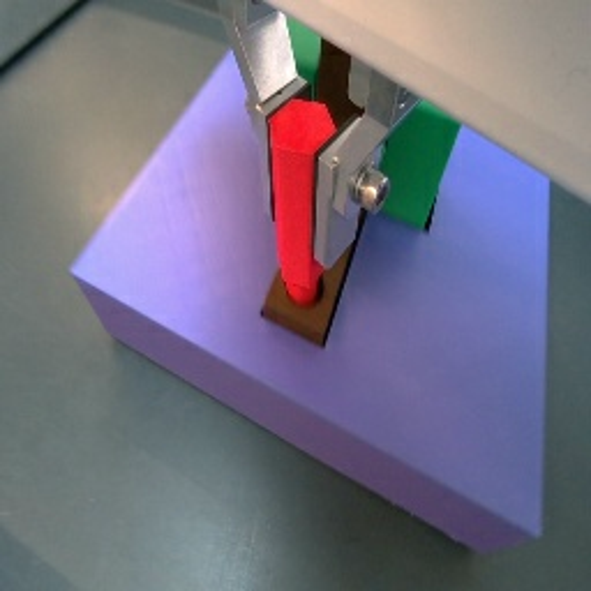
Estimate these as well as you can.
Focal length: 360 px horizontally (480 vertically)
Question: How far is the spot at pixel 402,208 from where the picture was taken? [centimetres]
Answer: 20 centimetres from the camera.

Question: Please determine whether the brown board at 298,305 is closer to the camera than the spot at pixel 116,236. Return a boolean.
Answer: True

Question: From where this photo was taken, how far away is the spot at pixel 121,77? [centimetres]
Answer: 34 centimetres, roughly.

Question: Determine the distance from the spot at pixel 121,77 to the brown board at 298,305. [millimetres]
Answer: My estimate is 289 millimetres.

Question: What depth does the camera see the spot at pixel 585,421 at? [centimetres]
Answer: The camera is 21 centimetres from the spot at pixel 585,421.

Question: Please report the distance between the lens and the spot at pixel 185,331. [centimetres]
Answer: Maybe 17 centimetres.

